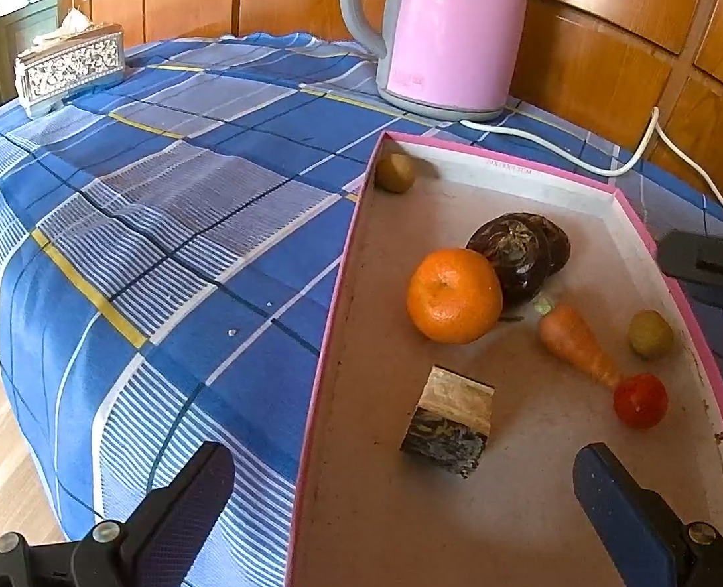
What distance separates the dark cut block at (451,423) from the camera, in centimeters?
11.8 cm or so.
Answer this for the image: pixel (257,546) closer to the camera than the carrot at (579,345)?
yes
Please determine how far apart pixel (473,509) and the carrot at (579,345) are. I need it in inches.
About 3.6 in, straight-line.
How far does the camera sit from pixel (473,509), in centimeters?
It's roughly 12.6 cm from the lens.
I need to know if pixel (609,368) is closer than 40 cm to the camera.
yes
